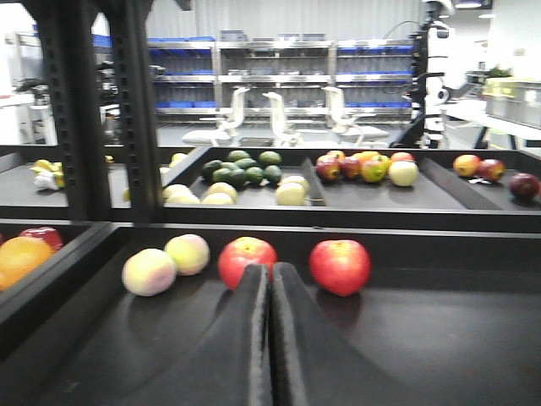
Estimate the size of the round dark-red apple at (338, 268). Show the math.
Actual size ~ 9.8 cm
Opposite edges: (310, 268), (370, 268)
Size in the image = 370 - 310 = 60 px
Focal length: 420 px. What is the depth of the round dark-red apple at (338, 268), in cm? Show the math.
Distance from the camera = focal length * actual size / size in the image = 420 * 9.8 / 60 = 68.6 cm
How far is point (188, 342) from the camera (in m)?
0.587
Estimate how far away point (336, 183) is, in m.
1.358
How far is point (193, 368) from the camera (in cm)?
6.8
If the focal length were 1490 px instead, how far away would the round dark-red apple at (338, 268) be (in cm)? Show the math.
Distance from the camera = focal length * actual size / size in the image = 1490 * 9.8 / 60 = 243.4 cm
